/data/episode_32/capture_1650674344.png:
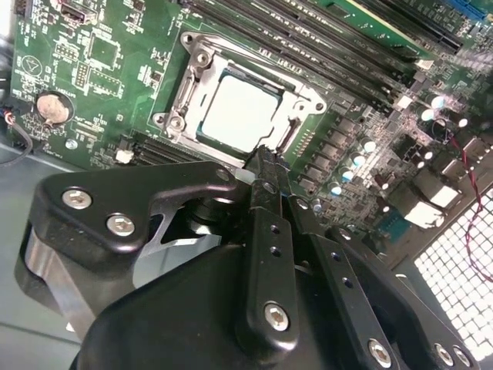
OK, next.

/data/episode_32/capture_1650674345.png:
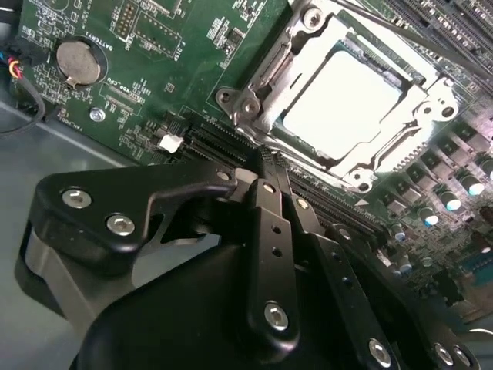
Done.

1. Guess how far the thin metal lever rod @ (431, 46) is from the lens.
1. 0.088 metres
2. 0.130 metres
2
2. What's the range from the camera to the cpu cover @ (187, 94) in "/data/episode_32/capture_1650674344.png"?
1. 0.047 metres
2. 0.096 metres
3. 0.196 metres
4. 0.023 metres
3
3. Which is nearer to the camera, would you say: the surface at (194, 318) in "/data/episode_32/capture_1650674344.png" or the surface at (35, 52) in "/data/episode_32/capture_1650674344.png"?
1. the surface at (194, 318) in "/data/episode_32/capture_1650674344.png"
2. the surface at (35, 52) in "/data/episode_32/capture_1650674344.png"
1
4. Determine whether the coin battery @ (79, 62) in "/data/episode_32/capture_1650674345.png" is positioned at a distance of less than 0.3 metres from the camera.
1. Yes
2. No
1
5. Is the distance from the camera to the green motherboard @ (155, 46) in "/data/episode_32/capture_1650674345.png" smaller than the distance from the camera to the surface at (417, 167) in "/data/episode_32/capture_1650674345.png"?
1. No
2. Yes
2
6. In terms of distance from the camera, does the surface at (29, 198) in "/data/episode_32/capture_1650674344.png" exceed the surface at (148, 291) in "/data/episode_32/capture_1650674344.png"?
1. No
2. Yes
2
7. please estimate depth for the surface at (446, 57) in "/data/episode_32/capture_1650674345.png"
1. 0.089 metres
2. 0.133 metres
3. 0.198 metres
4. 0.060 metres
2
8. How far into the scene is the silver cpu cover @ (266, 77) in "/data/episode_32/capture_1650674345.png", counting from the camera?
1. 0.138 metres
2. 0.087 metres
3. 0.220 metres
1
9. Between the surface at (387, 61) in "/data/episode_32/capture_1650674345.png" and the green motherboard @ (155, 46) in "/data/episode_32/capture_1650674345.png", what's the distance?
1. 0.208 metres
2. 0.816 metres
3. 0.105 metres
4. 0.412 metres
3
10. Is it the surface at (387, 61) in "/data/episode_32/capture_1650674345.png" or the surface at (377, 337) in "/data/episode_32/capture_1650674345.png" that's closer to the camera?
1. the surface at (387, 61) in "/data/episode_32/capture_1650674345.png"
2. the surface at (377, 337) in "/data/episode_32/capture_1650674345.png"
2
